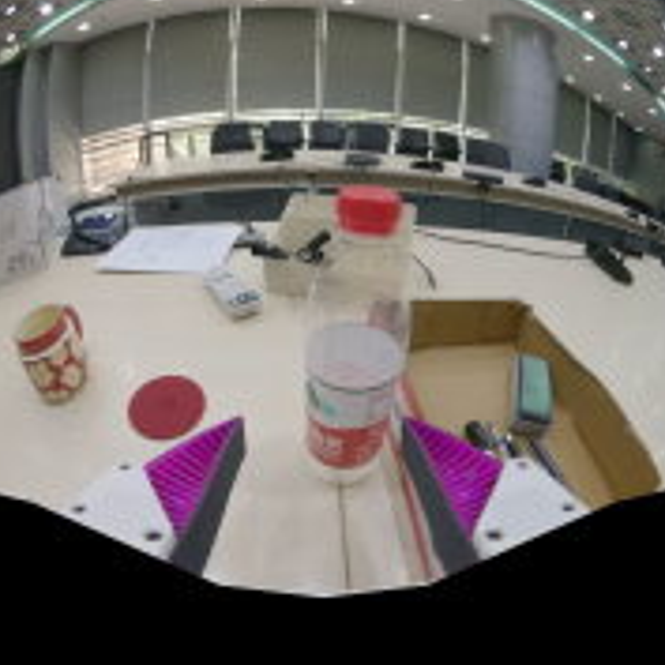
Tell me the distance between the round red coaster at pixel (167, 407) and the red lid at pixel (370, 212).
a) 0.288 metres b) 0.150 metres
a)
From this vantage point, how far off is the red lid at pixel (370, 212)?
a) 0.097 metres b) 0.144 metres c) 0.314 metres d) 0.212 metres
b)
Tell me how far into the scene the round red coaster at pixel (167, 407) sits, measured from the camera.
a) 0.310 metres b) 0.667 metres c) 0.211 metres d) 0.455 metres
a)
